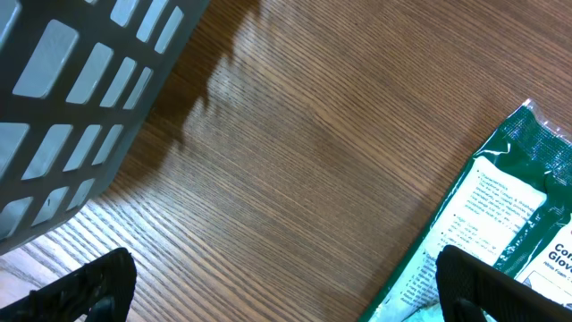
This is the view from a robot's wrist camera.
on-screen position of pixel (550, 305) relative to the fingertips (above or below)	below
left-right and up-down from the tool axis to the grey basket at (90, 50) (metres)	left by 0.084 / up by 0.061
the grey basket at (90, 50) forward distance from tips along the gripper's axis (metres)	0.062
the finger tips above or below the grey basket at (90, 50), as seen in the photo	below
